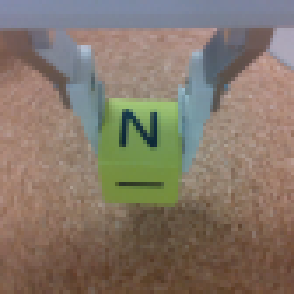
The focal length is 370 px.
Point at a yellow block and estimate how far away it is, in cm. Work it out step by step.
Pixel: (141, 152)
Opposite edges: (99, 152), (180, 152)
Apparent size = 180 - 99 = 81 px
Actual size: about 3.5 cm
Depth = focal length * actual size / apparent size = 370 * 3.5 / 81 = 16.0 cm
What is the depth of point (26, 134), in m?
0.257
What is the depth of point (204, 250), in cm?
19.9
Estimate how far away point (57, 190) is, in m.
0.227
